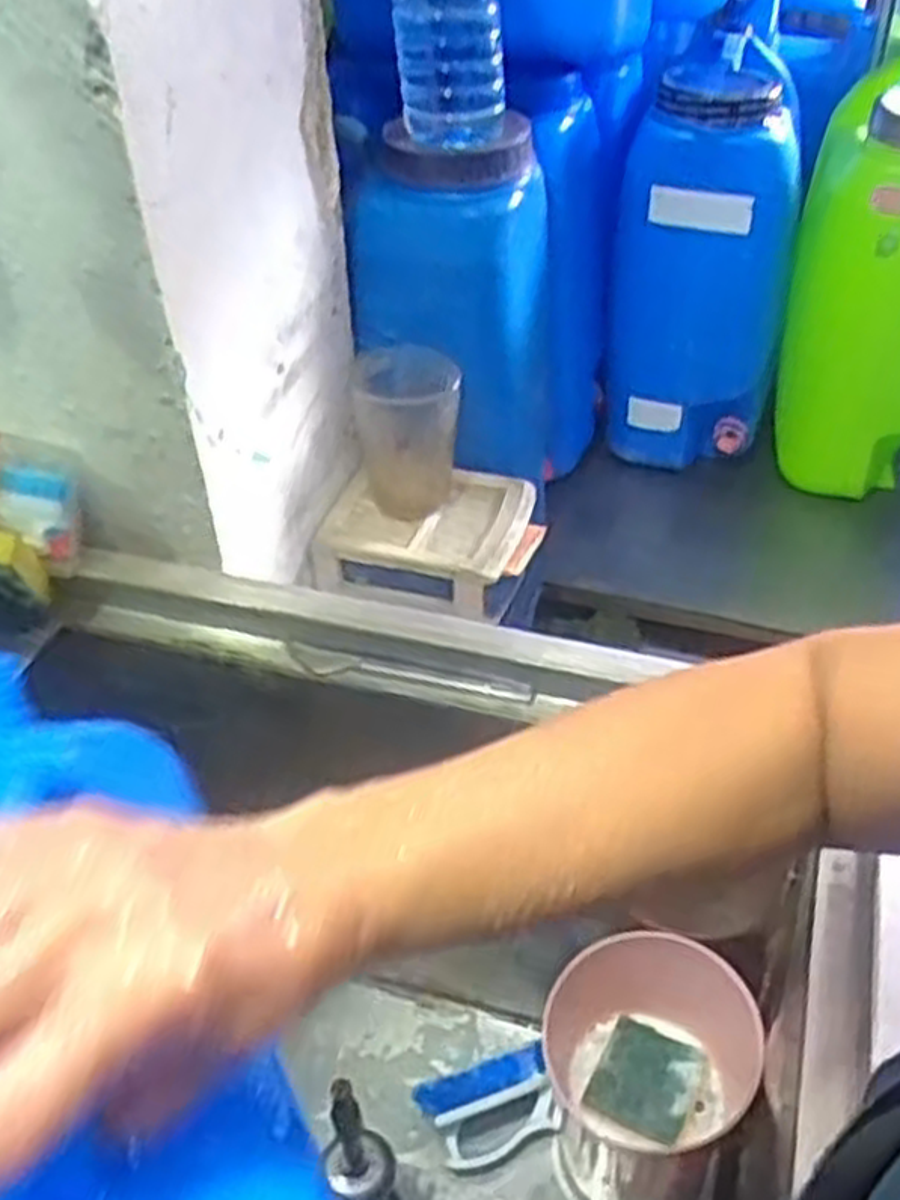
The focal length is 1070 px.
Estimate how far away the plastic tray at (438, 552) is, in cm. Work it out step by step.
Edges: (326, 515), (531, 555)
Real size across the view: about 18.7 cm
Size in pixels = sqrt((531 - 326)^2 + (555 - 515)^2) = 209 px
Depth = focal length * real size / size in pixels = 1070 * 18.7 / 209 = 95.7 cm
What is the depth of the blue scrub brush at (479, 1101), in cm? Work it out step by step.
Edges: (414, 1102), (544, 1055)
Real size across the view: about 10.8 cm
Size in pixels = sqrt((544 - 414)^2 + (1102 - 1055)^2) = 138 px
Depth = focal length * real size / size in pixels = 1070 * 10.8 / 138 = 83.7 cm
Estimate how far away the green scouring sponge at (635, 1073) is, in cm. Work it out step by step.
Edges: (597, 1059), (701, 1107)
Real size across the view: about 8.4 cm
Size in pixels = sqrt((701 - 597)^2 + (1107 - 1059)^2) = 115 px
Depth = focal length * real size / size in pixels = 1070 * 8.4 / 115 = 78.2 cm
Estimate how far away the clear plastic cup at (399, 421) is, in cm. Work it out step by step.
Edges: (405, 343), (405, 521)
Real size across the view: about 15.1 cm
Size in pixels = 521 - 343 = 178 px
Depth = focal length * real size / size in pixels = 1070 * 15.1 / 178 = 90.8 cm
